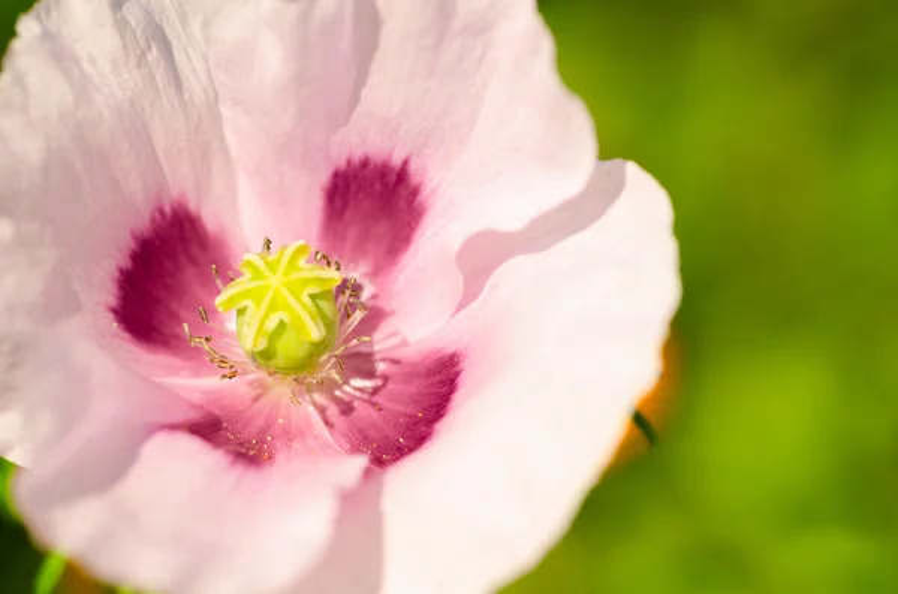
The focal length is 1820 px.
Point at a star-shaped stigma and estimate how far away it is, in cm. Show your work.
Pixel: (282, 297)
Opposite edges: (219, 310), (341, 279)
Size in pixels = √((341 - 219)² + (310 - 279)²) = 126 px
Real size ≈ 1.5 cm
Depth = focal length × real size / size in pixels = 1820 × 1.5 / 126 = 21.7 cm
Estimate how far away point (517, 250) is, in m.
0.207
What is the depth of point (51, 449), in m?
0.187
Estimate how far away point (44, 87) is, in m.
0.197
